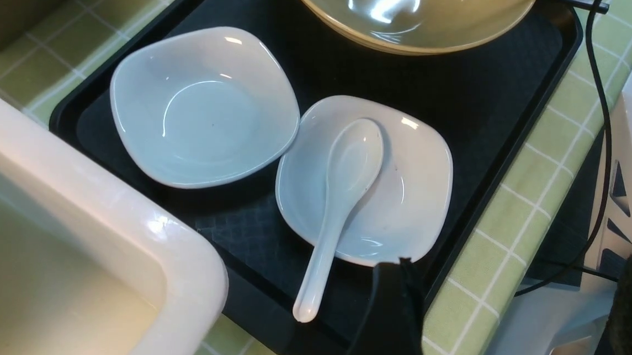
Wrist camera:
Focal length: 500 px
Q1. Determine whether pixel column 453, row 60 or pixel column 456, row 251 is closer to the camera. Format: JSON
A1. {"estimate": "pixel column 456, row 251"}

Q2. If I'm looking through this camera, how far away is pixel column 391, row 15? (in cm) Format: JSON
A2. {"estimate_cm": 45.2}

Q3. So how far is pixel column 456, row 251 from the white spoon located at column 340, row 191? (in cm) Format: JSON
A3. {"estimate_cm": 9.8}

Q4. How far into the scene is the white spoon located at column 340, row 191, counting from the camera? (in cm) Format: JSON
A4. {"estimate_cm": 36.7}

